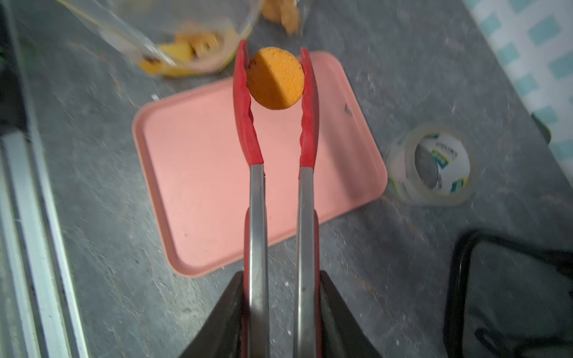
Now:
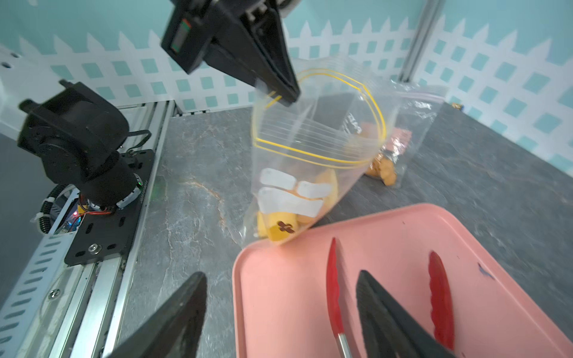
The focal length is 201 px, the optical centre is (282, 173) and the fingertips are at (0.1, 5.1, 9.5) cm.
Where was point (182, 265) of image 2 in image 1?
[87, 131]
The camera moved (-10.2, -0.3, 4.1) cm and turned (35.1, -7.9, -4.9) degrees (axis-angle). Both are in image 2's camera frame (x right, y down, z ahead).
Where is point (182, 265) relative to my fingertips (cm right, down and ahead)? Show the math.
Match in image 1: (87, 131)
Lens distortion: small
With the camera's turn undone = (87, 131) rotated by (-35.1, 7.9, 4.9) degrees = (127, 242)
Parallax in x = 127 − 182 = -55 px
Pixels from centre = 127 − 282 = -155 px
Depth = (focal length × move right − pixels from centre × move ahead) ÷ parallax = (201 × (-10.2) − (-155) × 4.1) ÷ (-55) = (-2050.2 − (-635.5)) ÷ (-55) = -1414.7 ÷ (-55) = 25.7 cm
Right of the camera ≈ -12.7 cm
Down from the camera ≈ 10.9 cm
Offset = (right, down, depth) − fingertips = (-12.7, 10.9, 25.7) − (0.1, 5.1, 9.5) = (-12.8, 5.8, 16.2) cm
Between the fingers? no
